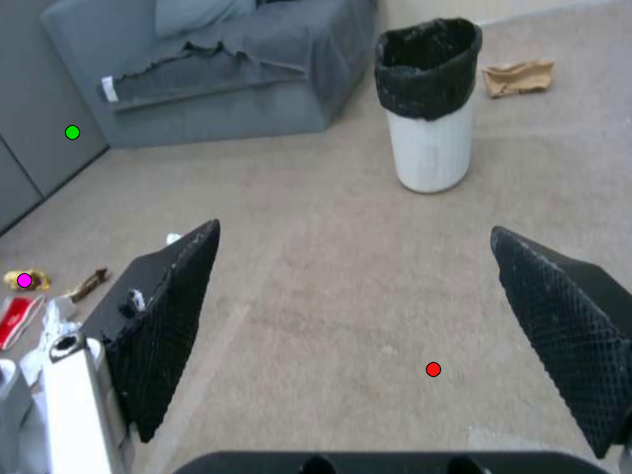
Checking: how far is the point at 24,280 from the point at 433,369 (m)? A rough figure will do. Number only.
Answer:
1.36
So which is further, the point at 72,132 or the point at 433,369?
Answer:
point at 72,132
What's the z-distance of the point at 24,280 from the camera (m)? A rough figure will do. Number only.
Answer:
1.14
